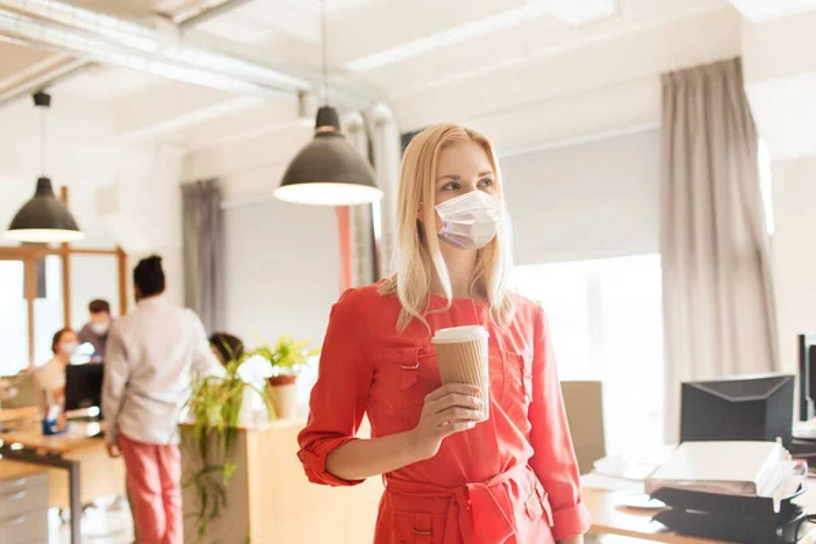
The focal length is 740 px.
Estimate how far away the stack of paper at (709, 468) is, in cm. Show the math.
Opposite edges: (655, 469), (790, 474)
Physical span ≈ 34.0 cm
Apparent span = sqrt((790 - 655)^2 + (474 - 469)^2) = 135 px
Depth = focal length * physical span / apparent span = 740 * 34.0 / 135 = 186.4 cm
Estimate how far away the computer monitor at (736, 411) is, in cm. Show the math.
Opposite edges: (679, 408), (793, 413)
Physical span ≈ 36.1 cm
Apparent span = sqrt((793 - 679)^2 + (413 - 408)^2) = 114 px
Depth = focal length * physical span / apparent span = 740 * 36.1 / 114 = 234.3 cm
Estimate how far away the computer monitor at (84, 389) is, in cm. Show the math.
Opposite edges: (84, 363), (84, 408)
Physical span ≈ 27.5 cm
Apparent span = 408 - 363 = 45 px
Depth = focal length * physical span / apparent span = 740 * 27.5 / 45 = 452.2 cm
